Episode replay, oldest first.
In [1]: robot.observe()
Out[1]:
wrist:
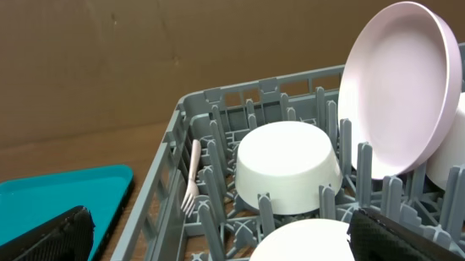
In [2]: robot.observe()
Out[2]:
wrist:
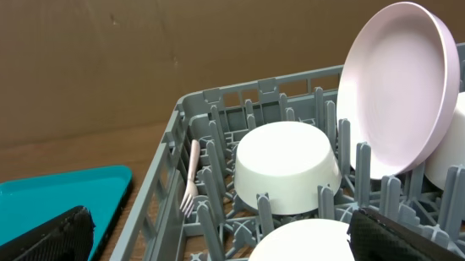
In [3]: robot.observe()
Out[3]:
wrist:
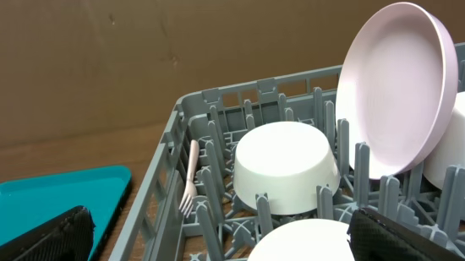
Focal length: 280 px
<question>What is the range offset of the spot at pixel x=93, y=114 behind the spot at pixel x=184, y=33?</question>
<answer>approx. 9 centimetres</answer>
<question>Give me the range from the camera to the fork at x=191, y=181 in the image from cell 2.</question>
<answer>approx. 38 centimetres</answer>
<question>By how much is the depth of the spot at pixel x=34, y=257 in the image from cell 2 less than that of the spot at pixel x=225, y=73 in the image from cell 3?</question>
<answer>53 centimetres</answer>
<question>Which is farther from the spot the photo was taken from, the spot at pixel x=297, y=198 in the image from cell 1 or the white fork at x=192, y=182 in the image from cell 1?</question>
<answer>the white fork at x=192, y=182 in the image from cell 1</answer>
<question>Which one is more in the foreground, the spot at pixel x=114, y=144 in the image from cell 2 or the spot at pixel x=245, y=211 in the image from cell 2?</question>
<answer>the spot at pixel x=245, y=211 in the image from cell 2</answer>
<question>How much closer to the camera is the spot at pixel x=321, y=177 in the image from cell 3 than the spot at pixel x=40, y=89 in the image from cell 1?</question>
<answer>34 centimetres</answer>
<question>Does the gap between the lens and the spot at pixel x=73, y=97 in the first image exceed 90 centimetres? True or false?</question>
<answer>false</answer>
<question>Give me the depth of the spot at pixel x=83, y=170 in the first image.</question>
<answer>approx. 48 centimetres</answer>
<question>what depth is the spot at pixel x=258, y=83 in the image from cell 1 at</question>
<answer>approx. 46 centimetres</answer>
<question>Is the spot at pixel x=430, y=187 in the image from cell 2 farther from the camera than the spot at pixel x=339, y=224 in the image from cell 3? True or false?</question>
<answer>true</answer>
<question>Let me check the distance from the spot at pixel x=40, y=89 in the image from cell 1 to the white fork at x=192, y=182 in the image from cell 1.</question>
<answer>approx. 50 centimetres</answer>
